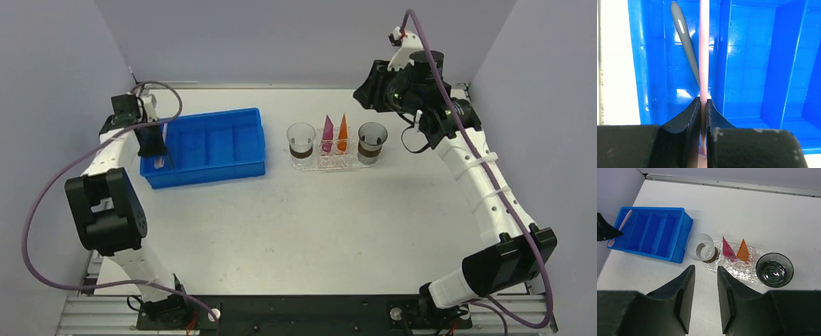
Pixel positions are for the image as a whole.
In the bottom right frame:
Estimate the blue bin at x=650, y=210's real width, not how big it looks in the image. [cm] 19.4 centimeters
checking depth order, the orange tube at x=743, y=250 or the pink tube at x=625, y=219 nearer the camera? the orange tube
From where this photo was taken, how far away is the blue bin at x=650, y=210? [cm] 55.8 centimeters
